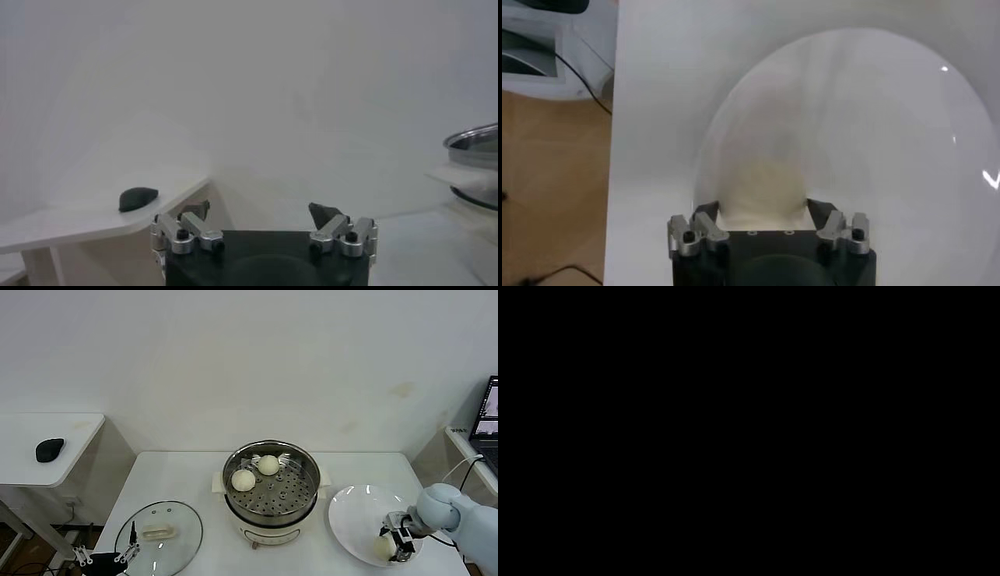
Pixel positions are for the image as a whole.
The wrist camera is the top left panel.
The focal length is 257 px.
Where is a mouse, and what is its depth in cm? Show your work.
Position in the image: (138, 197)
Endpoints: (119, 203), (157, 191)
Span in pixels = sqrt((157 - 119)^2 + (203 - 191)^2) = 40 px
Physical span ≈ 8.6 cm
Distance from the camera = focal length * physical span / span in pixels = 257 * 8.6 / 40 = 55.3 cm
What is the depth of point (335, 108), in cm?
65.8
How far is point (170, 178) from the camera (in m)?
0.78
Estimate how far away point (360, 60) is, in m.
0.63
